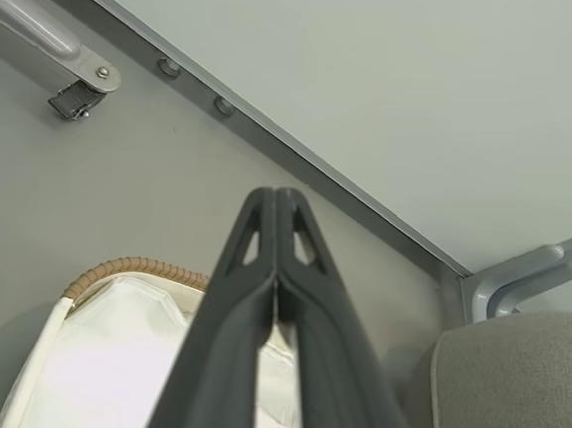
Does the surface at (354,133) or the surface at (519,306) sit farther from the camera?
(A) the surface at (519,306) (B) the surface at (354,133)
A

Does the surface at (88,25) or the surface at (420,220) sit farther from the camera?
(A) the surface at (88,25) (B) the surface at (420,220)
B

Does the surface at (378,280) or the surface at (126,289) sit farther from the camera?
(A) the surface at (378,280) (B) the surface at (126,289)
A

